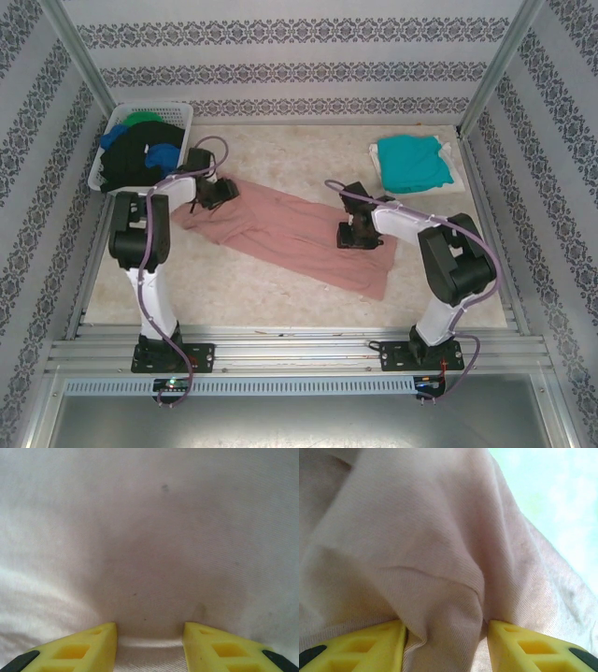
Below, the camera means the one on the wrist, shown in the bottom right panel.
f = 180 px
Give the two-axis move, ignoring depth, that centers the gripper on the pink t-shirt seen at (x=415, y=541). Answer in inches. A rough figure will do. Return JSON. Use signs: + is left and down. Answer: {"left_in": 1, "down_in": -2}
